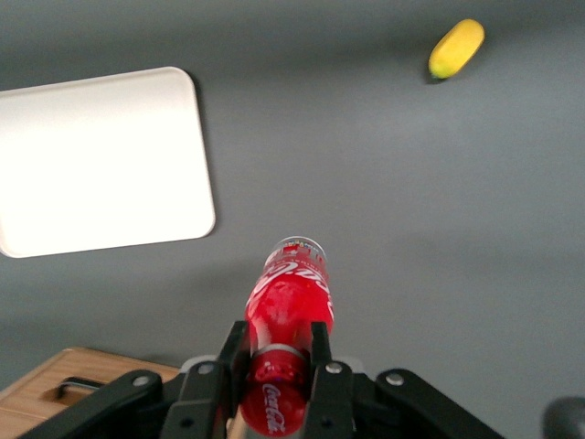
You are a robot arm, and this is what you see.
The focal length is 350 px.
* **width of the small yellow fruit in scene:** 4.7cm
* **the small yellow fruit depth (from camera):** 46.6cm
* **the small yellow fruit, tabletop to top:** 5.4cm
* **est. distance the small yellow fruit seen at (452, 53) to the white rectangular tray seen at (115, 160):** 51.6cm
